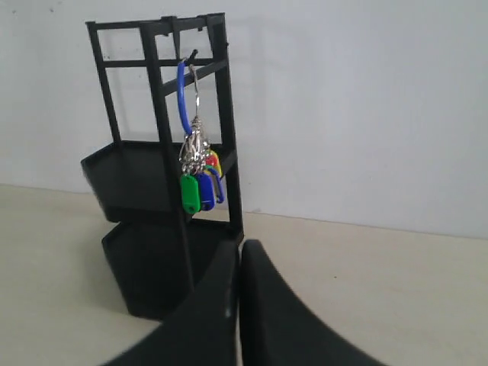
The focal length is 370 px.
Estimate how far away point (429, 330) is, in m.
0.48
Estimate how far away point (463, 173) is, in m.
0.62
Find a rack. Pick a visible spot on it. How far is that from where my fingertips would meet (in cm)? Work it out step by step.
Where the fingertips would meet: pixel (241, 267), depth ≈ 12.0 cm
Rack: pixel (160, 249), depth ≈ 65.4 cm
Ahead = object depth − fingertip depth = 65.4 − 12.0 = 53.4 cm
Right of the fingertips ≈ -14.3 cm
Down from the fingertips ≈ 11.0 cm
Distance = √(ahead² + right² + down²) = √(53.4² + (-14.3)² + 11.0²) = 56.4 cm
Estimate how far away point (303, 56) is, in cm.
62.0
